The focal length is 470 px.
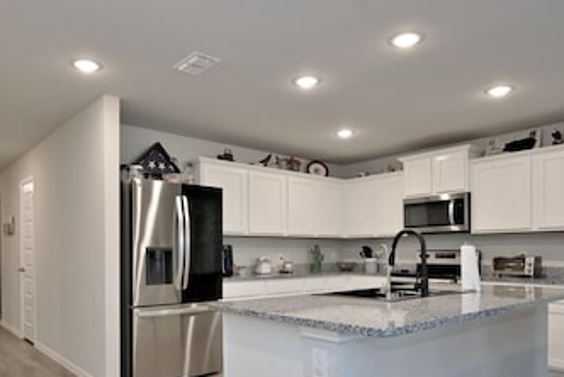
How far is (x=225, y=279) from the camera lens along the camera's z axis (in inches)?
184

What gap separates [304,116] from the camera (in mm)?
4528

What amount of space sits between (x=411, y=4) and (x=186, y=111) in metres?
2.29

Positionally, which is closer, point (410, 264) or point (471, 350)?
point (471, 350)

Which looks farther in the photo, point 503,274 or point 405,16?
point 503,274

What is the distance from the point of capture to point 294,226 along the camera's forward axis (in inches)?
221

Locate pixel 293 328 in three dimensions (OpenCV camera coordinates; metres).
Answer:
(0.04, 0.61, 1.97)

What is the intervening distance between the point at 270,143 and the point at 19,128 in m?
2.66

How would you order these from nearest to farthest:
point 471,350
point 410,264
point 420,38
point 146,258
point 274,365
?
point 274,365
point 471,350
point 420,38
point 146,258
point 410,264

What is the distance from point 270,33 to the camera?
287cm

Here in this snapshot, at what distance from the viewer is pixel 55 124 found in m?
4.68

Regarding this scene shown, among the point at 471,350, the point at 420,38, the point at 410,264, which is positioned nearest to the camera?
the point at 471,350

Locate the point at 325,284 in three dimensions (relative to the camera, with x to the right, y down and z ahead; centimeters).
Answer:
(51, 118, 559)

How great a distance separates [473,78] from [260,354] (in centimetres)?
264

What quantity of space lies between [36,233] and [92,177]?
2.00m

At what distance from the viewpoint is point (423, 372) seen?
2.13 metres

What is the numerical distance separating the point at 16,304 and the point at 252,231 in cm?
367

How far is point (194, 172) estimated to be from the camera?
195 inches

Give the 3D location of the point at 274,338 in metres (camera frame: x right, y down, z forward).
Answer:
(-0.04, 0.68, 2.05)

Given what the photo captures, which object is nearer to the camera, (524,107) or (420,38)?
(420,38)

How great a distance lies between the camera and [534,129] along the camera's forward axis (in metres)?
5.03

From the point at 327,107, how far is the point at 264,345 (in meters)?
2.64

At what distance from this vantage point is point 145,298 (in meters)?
3.80
